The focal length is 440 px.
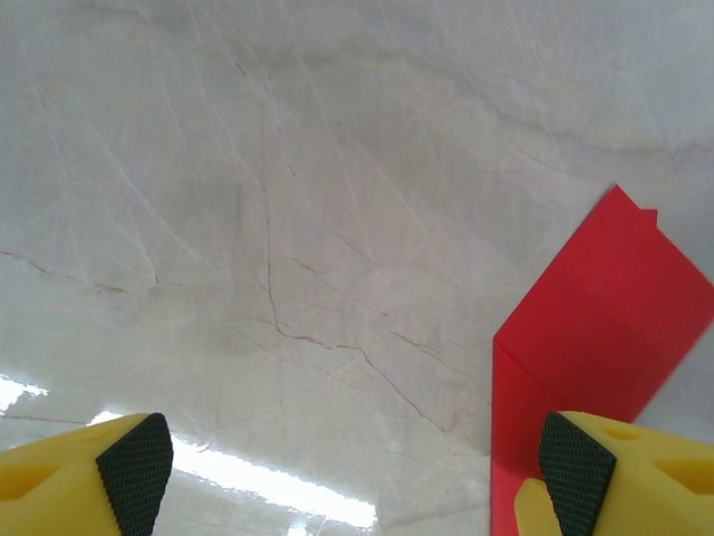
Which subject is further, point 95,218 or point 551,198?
point 551,198

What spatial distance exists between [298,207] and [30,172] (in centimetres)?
8.7

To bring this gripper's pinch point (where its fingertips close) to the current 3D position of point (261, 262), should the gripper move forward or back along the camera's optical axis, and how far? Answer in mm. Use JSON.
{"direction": "forward", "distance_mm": 71}

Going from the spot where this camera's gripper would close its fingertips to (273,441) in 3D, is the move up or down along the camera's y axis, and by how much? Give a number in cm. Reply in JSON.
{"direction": "down", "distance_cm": 3.4}

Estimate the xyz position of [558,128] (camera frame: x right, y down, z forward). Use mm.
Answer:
(95, -64, 198)

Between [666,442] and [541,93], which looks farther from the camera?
[541,93]

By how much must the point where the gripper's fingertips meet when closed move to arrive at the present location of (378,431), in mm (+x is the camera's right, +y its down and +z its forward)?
(11, 35, 96)

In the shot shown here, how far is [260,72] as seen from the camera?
155mm

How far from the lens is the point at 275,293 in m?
0.167

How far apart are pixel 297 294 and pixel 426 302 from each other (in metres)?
0.056

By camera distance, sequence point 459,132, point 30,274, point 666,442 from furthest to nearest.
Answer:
1. point 459,132
2. point 30,274
3. point 666,442

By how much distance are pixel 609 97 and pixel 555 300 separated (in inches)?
3.92

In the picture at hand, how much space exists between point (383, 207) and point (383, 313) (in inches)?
1.72

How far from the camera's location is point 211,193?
0.156m

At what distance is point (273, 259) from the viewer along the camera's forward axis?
165 millimetres

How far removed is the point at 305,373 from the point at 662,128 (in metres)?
0.212

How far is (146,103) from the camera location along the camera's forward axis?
5.73 inches

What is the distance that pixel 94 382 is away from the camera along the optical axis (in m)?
0.151

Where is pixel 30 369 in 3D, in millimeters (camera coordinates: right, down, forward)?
(-107, 33, 145)

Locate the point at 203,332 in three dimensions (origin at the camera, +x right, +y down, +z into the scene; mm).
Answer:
(-54, 23, 161)

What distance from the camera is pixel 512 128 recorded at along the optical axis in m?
0.191

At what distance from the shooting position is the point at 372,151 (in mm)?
172

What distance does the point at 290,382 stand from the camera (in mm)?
174

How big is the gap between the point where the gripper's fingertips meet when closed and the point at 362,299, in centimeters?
8.9

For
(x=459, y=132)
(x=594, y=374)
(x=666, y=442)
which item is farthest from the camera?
(x=594, y=374)

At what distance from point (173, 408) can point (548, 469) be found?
0.128m

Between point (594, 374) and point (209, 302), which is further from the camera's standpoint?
point (594, 374)
